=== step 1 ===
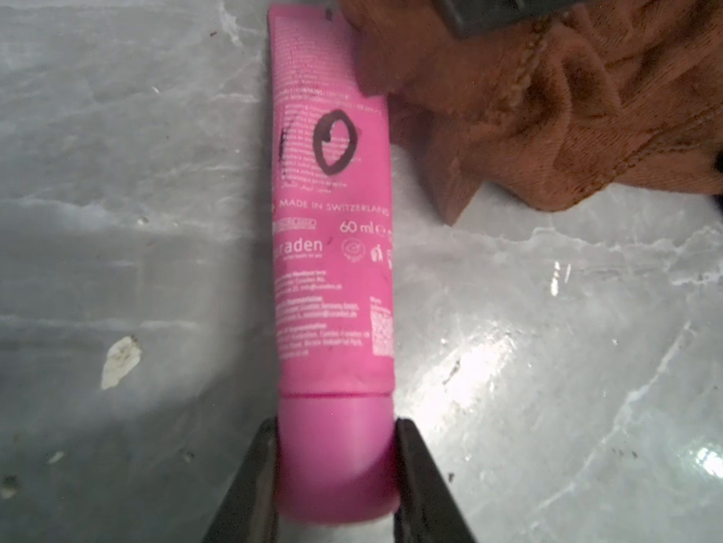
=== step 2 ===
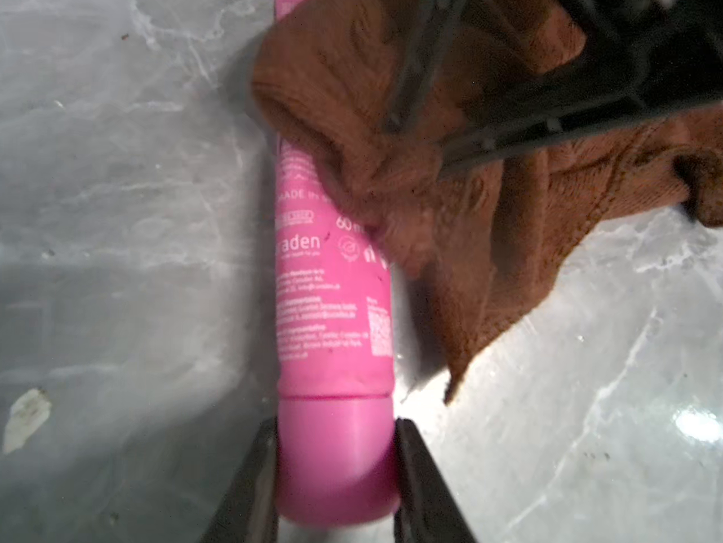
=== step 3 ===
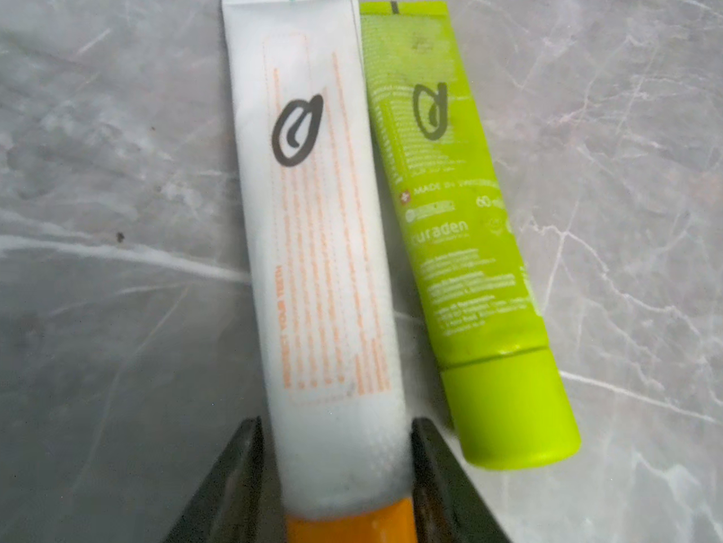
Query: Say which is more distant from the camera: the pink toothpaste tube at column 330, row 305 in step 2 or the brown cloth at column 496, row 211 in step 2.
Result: the brown cloth
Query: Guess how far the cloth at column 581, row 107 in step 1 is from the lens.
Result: 14.5 centimeters
